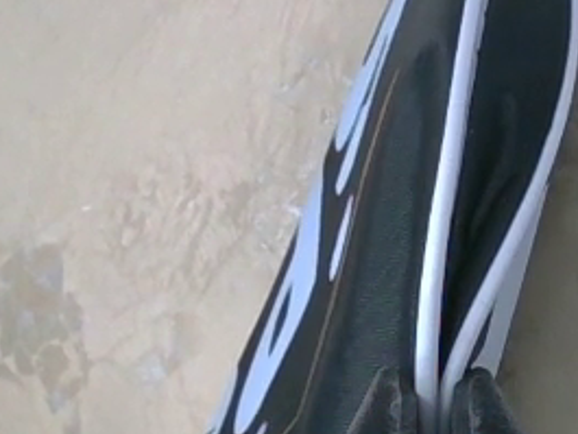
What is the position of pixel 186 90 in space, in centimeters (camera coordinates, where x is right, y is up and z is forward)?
(-4.1, 5.2, 41.6)

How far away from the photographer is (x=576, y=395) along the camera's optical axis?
326 mm

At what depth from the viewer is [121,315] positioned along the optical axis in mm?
466

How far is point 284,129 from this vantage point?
387 millimetres

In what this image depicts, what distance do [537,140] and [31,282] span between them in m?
0.39

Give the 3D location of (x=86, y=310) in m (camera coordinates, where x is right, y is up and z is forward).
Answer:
(-0.096, -0.046, 0.480)

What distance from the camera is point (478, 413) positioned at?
11.6 cm

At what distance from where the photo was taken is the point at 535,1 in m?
0.16

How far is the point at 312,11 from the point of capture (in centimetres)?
37.0

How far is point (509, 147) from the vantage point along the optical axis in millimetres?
148

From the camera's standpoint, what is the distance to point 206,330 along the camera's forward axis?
433 millimetres

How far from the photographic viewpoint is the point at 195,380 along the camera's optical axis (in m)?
0.44

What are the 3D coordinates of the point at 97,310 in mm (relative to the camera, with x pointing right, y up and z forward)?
(-90, -46, 475)
